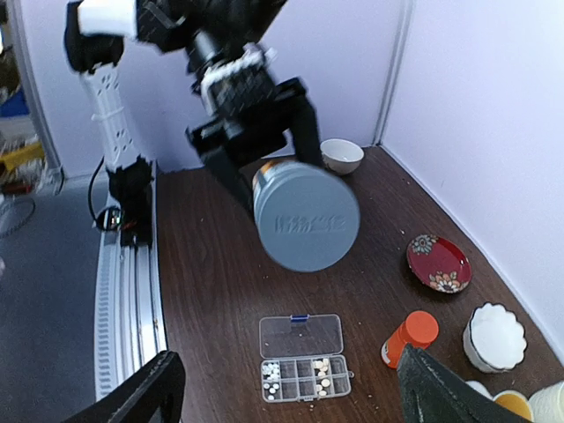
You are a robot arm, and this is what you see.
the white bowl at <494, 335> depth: 439 mm
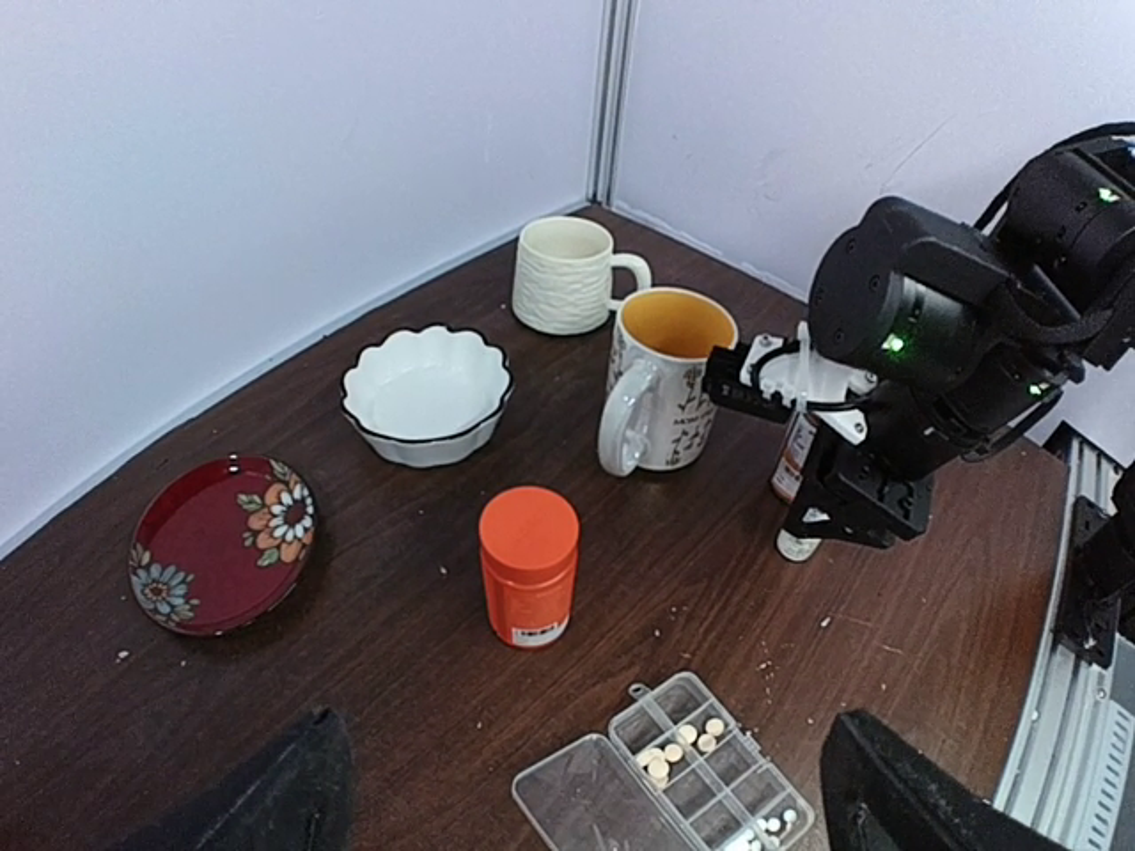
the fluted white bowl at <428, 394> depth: 497 mm
